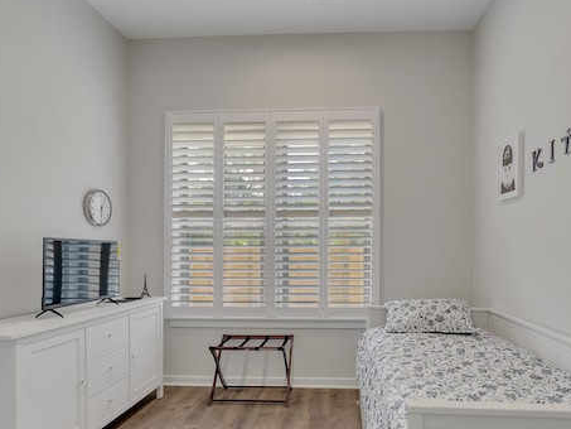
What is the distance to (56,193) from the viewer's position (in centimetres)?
310

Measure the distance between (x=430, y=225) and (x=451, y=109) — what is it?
3.31 ft

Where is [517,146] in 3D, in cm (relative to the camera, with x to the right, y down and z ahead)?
(145, -42, 266)

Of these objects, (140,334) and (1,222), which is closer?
(1,222)

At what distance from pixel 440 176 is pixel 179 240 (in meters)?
2.33

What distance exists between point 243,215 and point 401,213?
1.36m

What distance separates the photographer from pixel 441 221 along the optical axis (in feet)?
12.1

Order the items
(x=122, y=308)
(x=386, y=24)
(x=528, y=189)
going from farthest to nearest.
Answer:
(x=386, y=24)
(x=122, y=308)
(x=528, y=189)

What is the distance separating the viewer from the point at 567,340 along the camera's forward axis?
1.98m

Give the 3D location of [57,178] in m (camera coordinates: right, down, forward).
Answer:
(-1.52, -0.24, 3.13)

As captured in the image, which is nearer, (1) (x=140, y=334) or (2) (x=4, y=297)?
(2) (x=4, y=297)

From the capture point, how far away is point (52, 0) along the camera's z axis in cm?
313

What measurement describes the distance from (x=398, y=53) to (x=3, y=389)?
3557 millimetres

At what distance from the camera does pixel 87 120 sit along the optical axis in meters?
3.52

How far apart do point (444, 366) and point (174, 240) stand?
257cm

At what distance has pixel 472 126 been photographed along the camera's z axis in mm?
3674

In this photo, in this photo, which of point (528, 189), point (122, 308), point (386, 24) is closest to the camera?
point (528, 189)

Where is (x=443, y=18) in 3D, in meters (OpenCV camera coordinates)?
(1.28, -1.59, 3.54)

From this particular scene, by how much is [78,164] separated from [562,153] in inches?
124

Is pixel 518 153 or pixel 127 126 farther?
pixel 127 126

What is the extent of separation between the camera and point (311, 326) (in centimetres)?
378

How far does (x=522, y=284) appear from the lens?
263cm

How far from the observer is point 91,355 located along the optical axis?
2.73 meters
